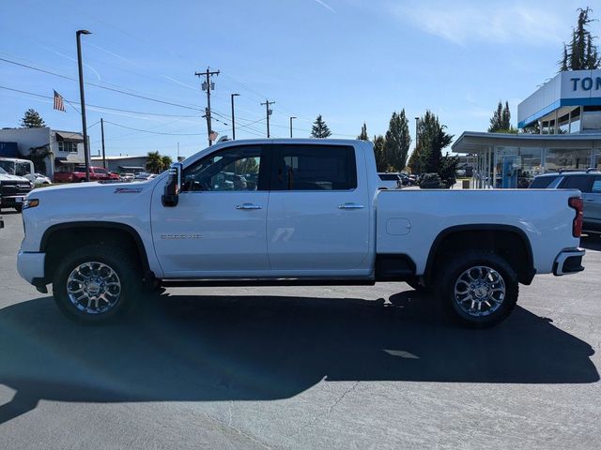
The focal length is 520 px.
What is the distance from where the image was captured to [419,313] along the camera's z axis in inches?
256

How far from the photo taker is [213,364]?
4.76m

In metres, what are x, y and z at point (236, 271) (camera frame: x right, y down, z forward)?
(-0.71, 0.51, 5.78)

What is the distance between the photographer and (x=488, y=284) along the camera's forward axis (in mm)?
5777

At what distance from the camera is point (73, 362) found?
15.8 ft

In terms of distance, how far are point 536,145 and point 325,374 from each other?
2483 centimetres

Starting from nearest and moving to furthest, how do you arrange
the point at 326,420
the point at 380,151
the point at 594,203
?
the point at 326,420
the point at 594,203
the point at 380,151

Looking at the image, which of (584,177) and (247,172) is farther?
(584,177)

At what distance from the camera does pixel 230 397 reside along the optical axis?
13.4 ft

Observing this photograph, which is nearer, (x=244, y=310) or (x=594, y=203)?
(x=244, y=310)

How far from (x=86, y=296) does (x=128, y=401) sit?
7.01ft

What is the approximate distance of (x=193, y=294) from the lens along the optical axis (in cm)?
744

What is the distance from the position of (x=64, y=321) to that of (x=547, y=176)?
42.4ft

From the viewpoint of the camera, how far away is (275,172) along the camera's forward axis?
5.81 metres

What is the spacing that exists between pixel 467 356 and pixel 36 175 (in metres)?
41.2

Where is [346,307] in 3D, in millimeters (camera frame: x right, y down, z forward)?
(593, 1070, 6793)

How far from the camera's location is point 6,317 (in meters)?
6.17

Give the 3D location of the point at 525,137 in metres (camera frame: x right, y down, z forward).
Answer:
(10.93, -4.27, 25.34)

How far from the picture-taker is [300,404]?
3.96 meters

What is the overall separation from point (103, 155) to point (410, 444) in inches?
2734

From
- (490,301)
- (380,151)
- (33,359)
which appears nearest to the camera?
(33,359)

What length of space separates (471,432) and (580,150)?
2679 centimetres

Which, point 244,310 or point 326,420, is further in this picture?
point 244,310
